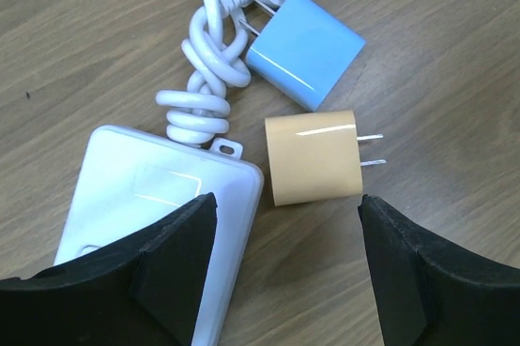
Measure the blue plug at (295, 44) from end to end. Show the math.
Physical size ≈ 4.1 cm
Edges: (267, 23), (339, 77)
Size in the image = sqrt((339 - 267)^2 + (77 - 23)^2) = 90 px
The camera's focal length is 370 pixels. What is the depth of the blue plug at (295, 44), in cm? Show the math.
Depth = focal length * physical size / size in the image = 370 * 4.1 / 90 = 16.9 cm
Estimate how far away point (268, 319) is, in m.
0.194
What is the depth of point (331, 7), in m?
0.195
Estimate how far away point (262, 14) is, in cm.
19.4
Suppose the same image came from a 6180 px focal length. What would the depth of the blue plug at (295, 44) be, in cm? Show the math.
Depth = focal length * physical size / size in the image = 6180 * 4.1 / 90 = 281.5 cm
